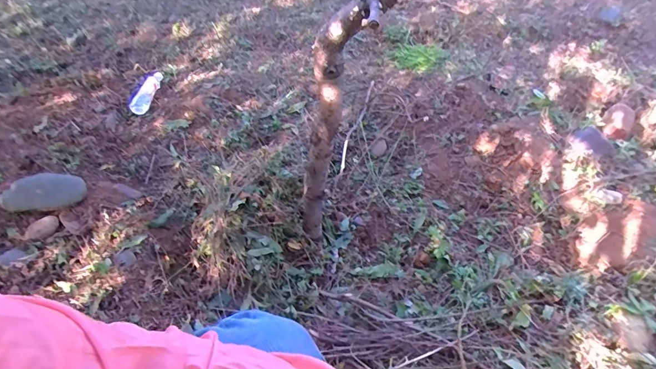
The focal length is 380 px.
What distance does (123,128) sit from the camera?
136.2cm

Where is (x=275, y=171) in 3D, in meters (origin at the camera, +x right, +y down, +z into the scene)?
(-0.166, -0.040, 1.188)

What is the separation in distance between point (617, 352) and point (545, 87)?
108.2 cm

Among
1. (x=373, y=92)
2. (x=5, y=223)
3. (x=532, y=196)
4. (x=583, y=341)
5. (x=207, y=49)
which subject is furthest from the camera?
(x=207, y=49)

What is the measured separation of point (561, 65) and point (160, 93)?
1.97 m

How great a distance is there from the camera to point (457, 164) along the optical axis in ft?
4.54

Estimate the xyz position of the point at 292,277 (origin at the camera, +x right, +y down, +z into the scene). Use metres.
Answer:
(-0.103, 0.267, 1.087)

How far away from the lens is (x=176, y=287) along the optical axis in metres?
1.00

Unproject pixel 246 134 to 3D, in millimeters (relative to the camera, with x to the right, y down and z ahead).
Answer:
(-313, -192, 1453)

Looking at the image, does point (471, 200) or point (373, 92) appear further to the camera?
point (373, 92)

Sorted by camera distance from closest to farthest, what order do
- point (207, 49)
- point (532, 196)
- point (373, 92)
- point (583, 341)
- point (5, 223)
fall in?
point (583, 341)
point (5, 223)
point (532, 196)
point (373, 92)
point (207, 49)

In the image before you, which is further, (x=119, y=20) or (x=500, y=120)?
(x=119, y=20)

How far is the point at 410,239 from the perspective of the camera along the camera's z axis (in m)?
1.19

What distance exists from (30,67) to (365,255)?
1.66 metres

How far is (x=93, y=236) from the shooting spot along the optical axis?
3.225 feet

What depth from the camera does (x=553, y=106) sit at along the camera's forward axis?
4.781 feet

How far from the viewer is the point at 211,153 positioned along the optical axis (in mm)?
1396

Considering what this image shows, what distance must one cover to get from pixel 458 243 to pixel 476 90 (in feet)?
2.31

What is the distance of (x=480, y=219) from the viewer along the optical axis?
4.078ft

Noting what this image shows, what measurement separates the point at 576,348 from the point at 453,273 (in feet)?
1.06

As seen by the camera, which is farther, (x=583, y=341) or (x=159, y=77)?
(x=159, y=77)

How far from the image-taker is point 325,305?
103.5cm

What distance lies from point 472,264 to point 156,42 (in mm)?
1725
